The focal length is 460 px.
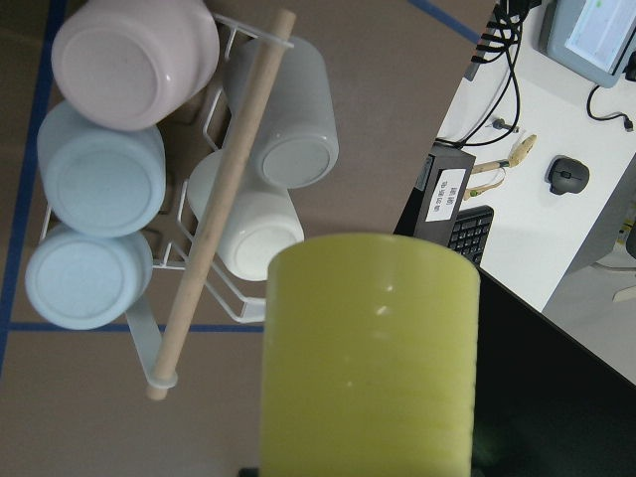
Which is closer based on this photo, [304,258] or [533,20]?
[304,258]

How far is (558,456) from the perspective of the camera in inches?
19.74

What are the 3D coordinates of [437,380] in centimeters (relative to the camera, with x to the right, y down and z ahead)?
(3.0, 3.7, 11.8)

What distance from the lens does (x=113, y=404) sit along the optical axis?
19.78 inches

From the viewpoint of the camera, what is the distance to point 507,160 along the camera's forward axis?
789mm

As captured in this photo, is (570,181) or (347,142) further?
(570,181)

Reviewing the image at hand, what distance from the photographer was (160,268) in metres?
0.451

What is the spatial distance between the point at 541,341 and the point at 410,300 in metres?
0.471

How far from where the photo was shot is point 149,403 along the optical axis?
0.527 m

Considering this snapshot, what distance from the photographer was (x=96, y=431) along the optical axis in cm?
50.8

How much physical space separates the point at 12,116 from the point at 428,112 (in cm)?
40.4

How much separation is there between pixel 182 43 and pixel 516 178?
728 mm

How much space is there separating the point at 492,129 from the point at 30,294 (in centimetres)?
68.7

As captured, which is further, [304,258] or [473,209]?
[473,209]

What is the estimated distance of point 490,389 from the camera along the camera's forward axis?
0.583 m

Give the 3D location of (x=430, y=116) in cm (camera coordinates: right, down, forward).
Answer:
(12.9, -13.9, 53.2)

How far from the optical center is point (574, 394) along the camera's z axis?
483 mm

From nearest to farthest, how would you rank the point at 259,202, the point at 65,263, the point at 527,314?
the point at 65,263 < the point at 259,202 < the point at 527,314

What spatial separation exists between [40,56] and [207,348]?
0.334 metres

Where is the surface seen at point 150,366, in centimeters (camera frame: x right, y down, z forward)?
(-11.1, 8.5, 30.2)

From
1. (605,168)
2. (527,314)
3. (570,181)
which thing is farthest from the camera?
(605,168)

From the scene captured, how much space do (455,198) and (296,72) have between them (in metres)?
0.433

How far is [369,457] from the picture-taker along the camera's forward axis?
11.0 cm
